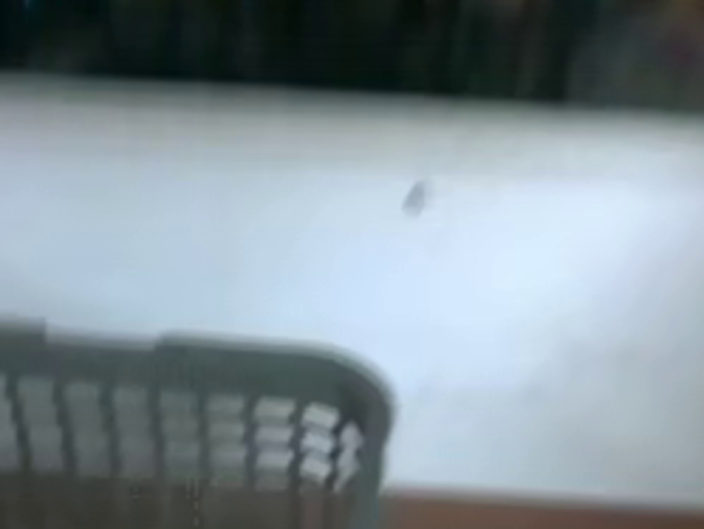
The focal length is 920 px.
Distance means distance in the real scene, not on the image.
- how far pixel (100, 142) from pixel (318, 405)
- 299 mm
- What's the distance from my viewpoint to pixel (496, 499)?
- 935 mm
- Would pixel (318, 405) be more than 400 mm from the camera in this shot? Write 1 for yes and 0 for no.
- 1
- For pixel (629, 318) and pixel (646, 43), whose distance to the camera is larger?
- pixel (629, 318)
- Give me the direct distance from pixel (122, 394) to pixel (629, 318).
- 437 mm
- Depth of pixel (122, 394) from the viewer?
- 703 mm
